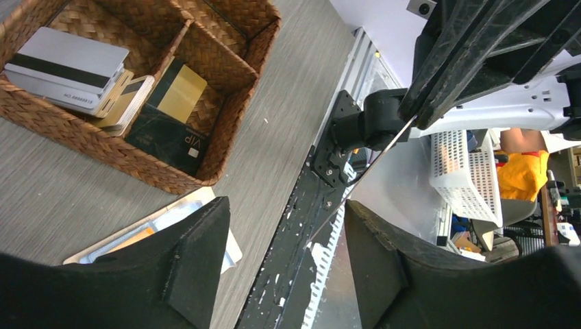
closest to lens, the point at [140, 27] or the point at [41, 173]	the point at [41, 173]
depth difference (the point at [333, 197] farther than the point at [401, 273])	449 mm
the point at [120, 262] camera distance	65 mm
